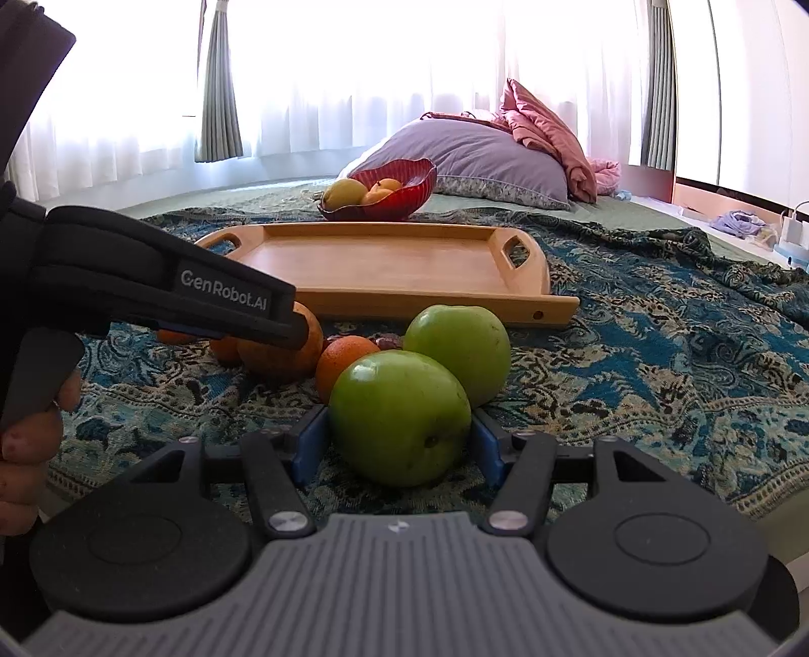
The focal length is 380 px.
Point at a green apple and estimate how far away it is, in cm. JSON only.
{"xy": [400, 416], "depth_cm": 11.1}
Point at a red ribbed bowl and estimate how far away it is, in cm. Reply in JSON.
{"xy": [408, 201], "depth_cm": 58.0}
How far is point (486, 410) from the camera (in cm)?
18.3
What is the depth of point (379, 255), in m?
0.417
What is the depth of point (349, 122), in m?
1.630
